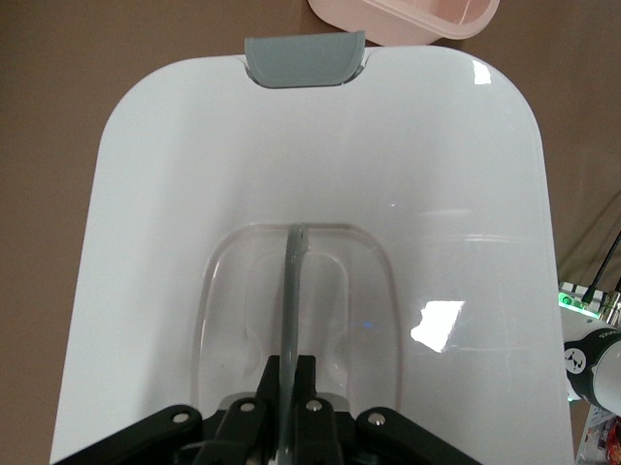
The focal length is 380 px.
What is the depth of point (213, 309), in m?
0.193
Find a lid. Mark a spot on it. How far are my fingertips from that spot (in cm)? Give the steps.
Where the fingertips would meet: at (289, 378), depth ≈ 16.4 cm
Lid: at (320, 155), depth ≈ 19.4 cm
Forward = object depth - fingertip depth = 19.4 - 16.4 = 3.0 cm
Right of the fingertips ≈ 1.4 cm
Down from the fingertips ≈ -10.4 cm
Distance = √(forward² + right² + down²) = √(3.0² + 1.4² + (-10.4)²) = 10.9 cm
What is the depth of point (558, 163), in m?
0.653
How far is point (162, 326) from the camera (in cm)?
18.2
